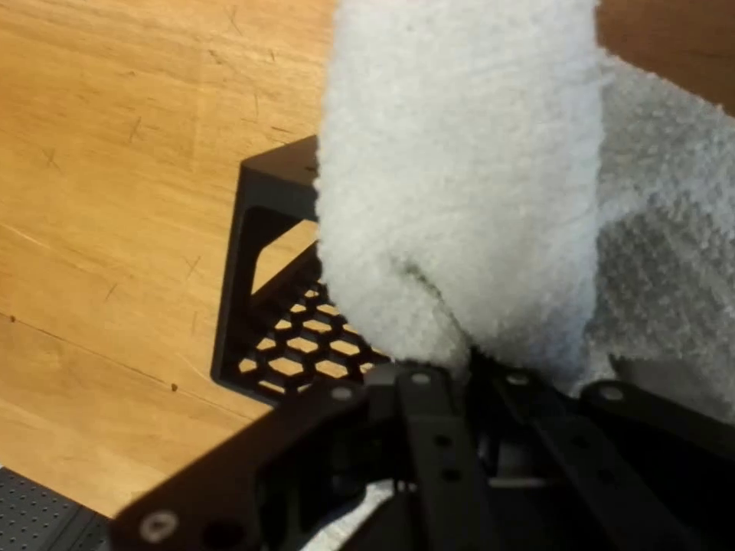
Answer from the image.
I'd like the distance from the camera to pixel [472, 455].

9.5 centimetres

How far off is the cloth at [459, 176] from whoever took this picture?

12.9 centimetres

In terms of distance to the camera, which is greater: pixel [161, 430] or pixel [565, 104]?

pixel [161, 430]

